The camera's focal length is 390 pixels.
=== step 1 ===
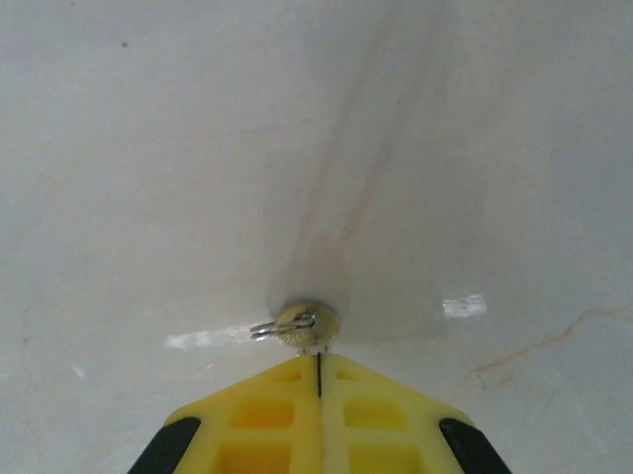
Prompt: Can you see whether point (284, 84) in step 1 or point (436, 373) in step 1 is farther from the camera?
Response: Point (436, 373) in step 1.

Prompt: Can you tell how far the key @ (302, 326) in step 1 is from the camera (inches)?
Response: 3.9 in.

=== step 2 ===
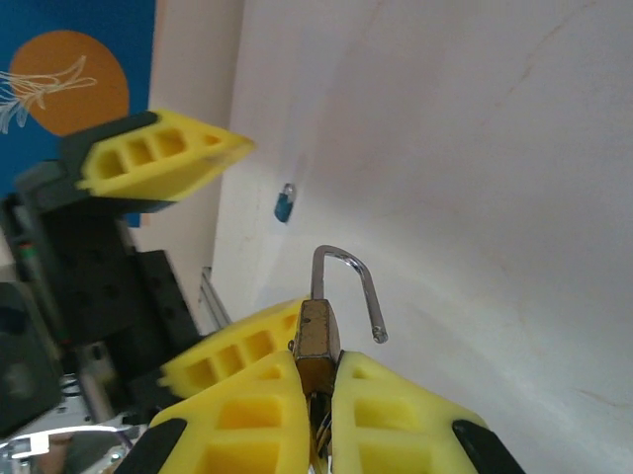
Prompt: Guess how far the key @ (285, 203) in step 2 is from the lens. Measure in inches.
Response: 16.7 in.

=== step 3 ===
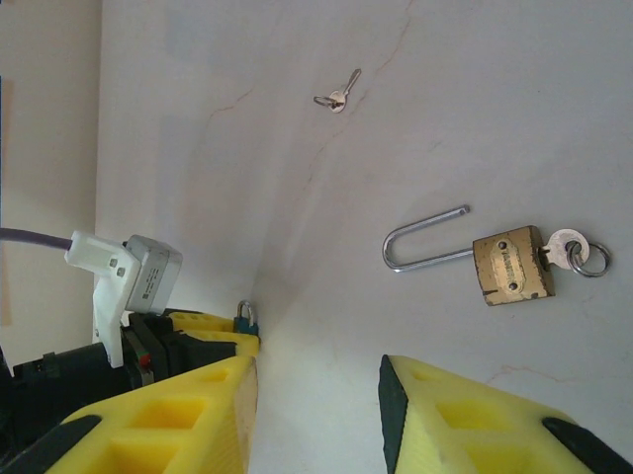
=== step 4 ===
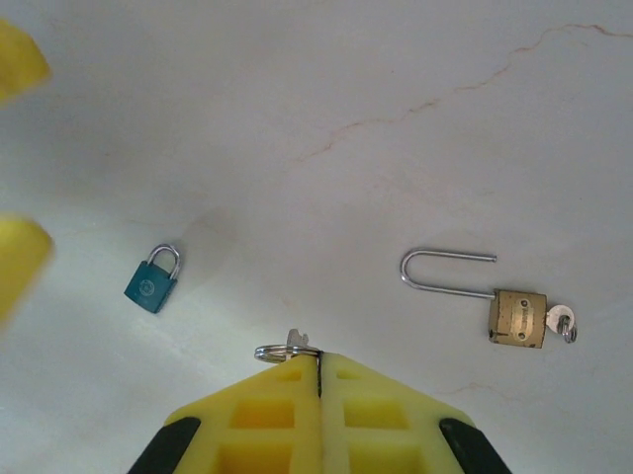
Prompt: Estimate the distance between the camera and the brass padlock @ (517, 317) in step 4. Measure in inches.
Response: 8.2 in.

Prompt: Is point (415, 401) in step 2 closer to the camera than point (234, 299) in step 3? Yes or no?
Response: Yes.

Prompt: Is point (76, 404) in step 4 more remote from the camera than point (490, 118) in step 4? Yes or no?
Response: Yes.

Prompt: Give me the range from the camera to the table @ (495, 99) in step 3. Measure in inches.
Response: 6.9 in.

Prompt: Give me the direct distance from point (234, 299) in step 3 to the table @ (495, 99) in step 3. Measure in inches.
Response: 9.9 in.

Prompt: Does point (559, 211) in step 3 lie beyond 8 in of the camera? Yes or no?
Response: No.

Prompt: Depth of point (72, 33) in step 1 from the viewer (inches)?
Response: 3.1 in.

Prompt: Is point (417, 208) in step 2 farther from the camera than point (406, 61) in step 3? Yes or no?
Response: Yes.

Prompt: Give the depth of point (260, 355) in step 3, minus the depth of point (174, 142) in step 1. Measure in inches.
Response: 8.9 in.

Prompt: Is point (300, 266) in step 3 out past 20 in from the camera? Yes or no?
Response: No.

